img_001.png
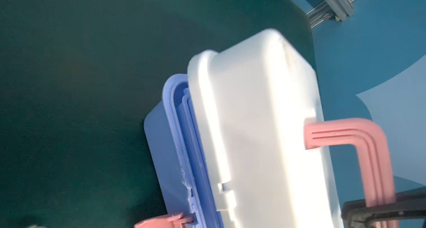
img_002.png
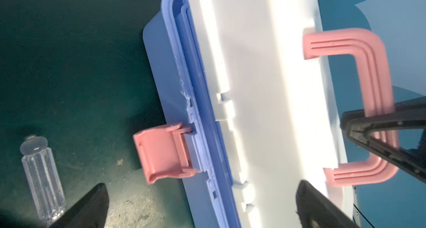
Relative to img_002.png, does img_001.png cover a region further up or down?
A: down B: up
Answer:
B
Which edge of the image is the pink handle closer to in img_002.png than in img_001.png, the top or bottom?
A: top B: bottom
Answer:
A
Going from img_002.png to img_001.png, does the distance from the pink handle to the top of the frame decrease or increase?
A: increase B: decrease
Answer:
A
